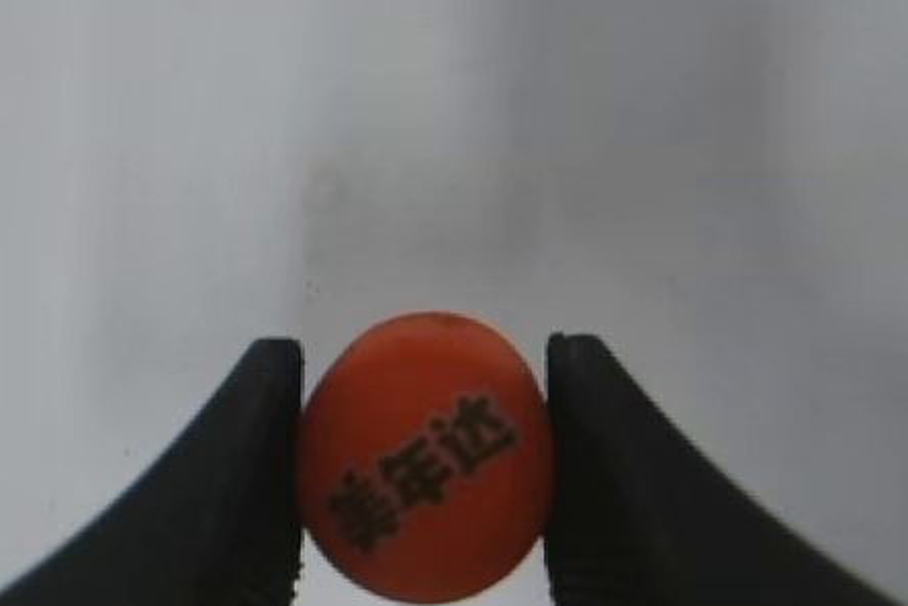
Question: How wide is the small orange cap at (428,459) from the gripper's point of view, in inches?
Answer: I'd put it at 1.0 inches.

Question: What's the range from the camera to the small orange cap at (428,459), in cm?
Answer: Around 10.2 centimeters.

